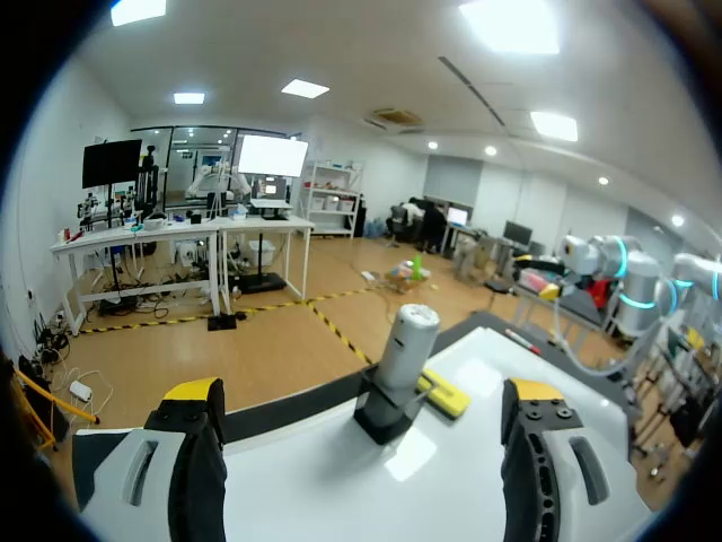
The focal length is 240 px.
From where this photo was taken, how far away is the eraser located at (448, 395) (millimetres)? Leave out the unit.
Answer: 354
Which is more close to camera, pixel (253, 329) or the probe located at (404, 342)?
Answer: probe located at (404, 342)
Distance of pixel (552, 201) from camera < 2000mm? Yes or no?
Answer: no
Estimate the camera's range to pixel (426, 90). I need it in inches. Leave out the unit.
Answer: 91.0
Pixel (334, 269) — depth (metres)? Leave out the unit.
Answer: 3.161
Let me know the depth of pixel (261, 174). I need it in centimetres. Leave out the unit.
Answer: 187.5
